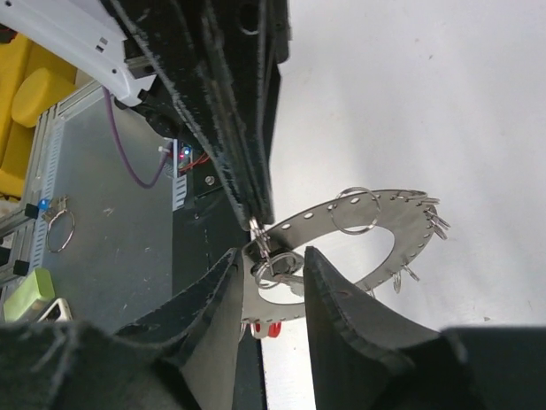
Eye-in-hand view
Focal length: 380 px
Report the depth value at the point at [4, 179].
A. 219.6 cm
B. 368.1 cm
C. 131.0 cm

A

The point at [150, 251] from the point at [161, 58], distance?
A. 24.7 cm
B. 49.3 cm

B

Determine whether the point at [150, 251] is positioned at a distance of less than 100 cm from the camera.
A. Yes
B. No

A

